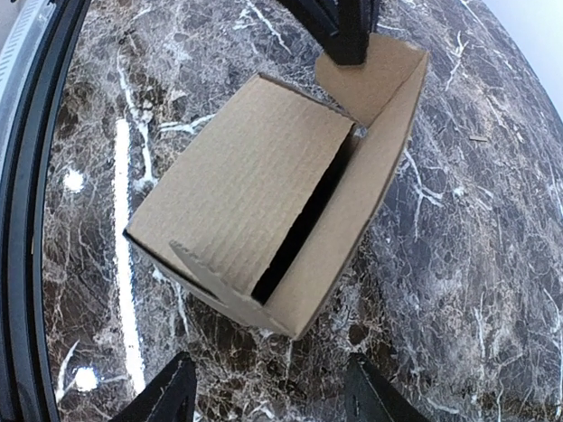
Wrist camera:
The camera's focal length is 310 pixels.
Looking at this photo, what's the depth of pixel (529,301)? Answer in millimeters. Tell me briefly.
Around 244 millimetres.
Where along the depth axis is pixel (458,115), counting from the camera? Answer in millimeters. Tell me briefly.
The camera is 304 millimetres from pixel (458,115).
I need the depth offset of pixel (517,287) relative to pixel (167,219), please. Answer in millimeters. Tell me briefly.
My estimate is 129 millimetres.
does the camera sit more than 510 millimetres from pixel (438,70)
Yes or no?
No
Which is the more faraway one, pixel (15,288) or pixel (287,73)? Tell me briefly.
Pixel (287,73) sits farther back.
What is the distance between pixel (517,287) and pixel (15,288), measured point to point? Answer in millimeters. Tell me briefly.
It's about 464 millimetres.
